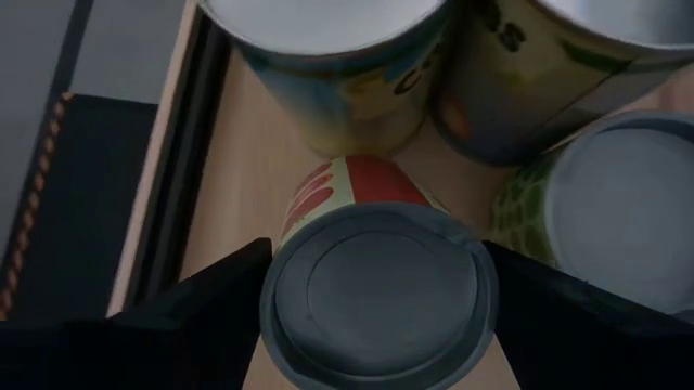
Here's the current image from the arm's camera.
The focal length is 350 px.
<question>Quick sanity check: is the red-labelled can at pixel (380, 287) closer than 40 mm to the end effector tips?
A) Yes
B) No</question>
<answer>A</answer>
